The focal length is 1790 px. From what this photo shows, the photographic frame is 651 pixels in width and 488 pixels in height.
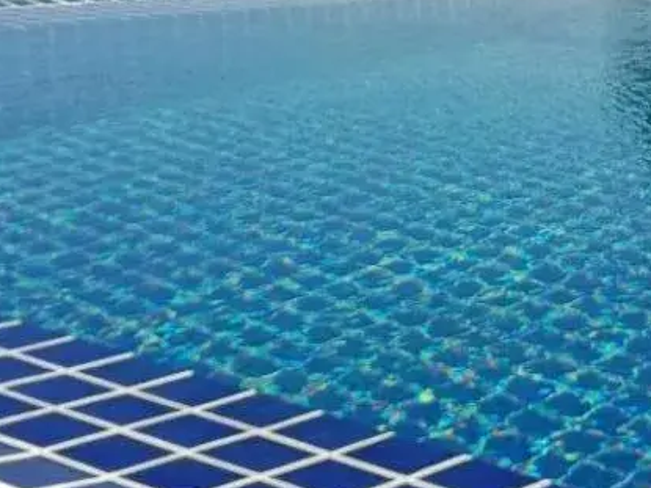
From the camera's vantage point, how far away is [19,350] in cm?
314

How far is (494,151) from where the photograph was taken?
5.74m

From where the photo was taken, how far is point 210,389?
294 cm

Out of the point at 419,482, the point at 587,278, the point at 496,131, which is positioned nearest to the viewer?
the point at 419,482

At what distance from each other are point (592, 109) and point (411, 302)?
8.78 feet

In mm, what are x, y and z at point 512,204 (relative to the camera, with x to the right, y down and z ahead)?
(525, -110, 5016)

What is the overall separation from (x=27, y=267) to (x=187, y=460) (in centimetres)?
186

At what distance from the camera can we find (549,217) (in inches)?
192

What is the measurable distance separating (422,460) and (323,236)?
2.09m

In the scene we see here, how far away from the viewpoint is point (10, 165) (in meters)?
5.49

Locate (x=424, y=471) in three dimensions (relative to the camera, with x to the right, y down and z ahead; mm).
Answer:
(140, 317, 2521)

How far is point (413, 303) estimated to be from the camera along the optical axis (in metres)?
4.02

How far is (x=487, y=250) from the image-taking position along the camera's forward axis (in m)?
4.50

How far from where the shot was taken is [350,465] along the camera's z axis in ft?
8.38

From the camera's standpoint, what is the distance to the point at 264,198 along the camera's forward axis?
5074 mm

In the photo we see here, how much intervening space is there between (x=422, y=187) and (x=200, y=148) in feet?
2.92

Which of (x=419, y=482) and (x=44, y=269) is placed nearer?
(x=419, y=482)

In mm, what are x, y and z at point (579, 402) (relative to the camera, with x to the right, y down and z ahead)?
(481, 300, 3377)

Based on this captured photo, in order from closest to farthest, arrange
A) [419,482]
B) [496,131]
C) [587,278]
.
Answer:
[419,482]
[587,278]
[496,131]

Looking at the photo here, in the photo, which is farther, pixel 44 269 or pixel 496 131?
pixel 496 131

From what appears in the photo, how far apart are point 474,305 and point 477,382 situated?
1.76 ft

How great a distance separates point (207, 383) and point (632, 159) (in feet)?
9.72

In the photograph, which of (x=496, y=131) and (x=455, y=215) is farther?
(x=496, y=131)
